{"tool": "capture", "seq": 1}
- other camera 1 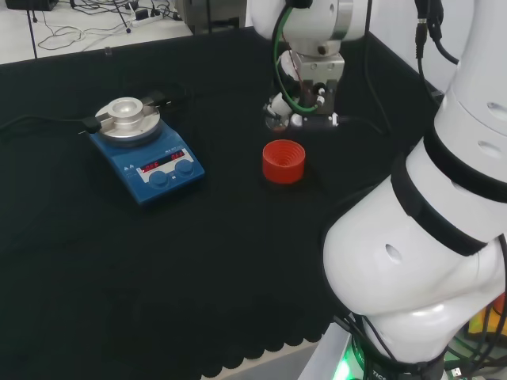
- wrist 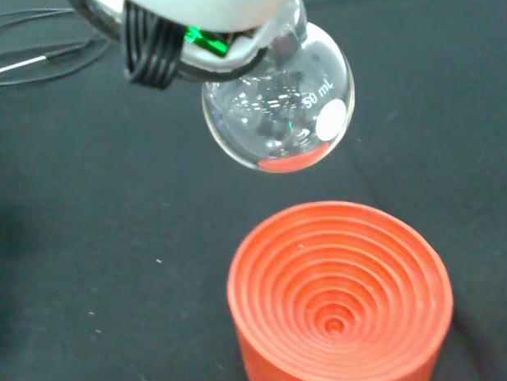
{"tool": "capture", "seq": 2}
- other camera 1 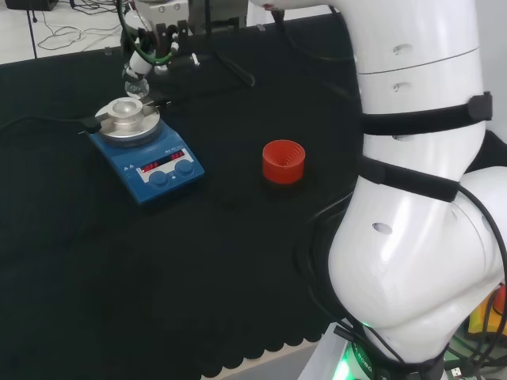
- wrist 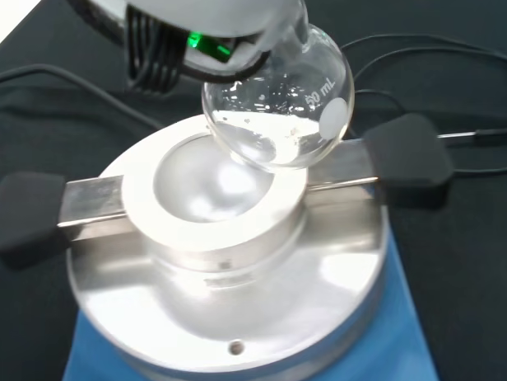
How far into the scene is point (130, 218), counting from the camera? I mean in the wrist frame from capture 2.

20.8 cm

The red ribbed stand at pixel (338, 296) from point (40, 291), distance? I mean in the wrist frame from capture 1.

17.0 cm

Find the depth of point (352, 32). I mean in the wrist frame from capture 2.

48.1 cm

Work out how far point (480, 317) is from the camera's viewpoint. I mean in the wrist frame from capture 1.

26.4 cm

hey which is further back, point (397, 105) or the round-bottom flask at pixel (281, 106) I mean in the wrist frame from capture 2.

Point (397, 105)

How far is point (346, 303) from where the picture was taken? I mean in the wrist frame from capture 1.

24.1 cm

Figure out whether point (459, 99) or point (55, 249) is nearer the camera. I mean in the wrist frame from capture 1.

Point (55, 249)

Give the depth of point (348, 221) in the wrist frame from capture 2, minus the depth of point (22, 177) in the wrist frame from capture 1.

-13.9 cm

